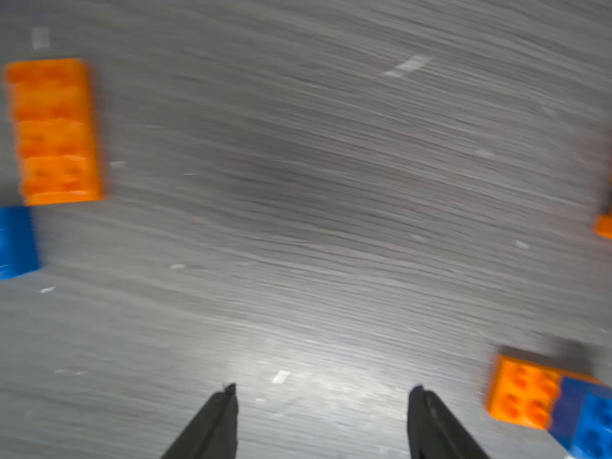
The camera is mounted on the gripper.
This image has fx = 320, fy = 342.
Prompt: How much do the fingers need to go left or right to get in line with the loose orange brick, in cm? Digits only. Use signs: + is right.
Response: -12.6

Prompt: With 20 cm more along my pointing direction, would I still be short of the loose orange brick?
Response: no

